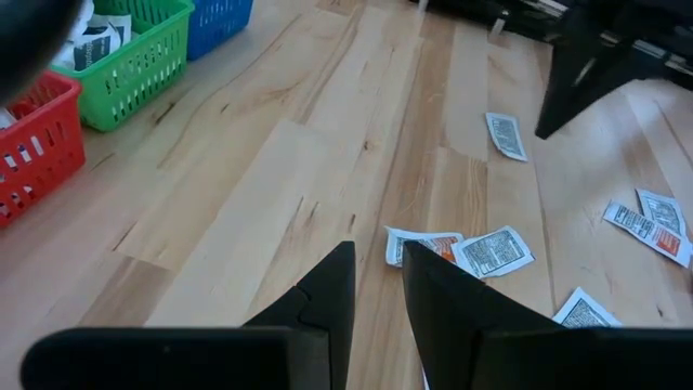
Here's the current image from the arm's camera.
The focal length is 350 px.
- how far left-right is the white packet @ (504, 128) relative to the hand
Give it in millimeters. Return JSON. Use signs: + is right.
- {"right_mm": 137}
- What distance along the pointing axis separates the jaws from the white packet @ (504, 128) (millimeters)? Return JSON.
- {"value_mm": 239}
